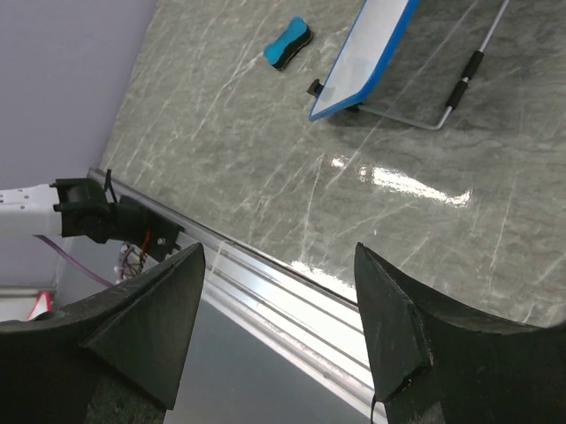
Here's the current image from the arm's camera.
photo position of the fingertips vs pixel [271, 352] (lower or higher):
higher
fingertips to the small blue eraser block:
41.2 centimetres
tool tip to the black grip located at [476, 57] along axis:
25.3 centimetres
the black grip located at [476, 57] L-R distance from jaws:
right 18.7 centimetres
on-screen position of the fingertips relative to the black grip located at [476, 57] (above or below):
below
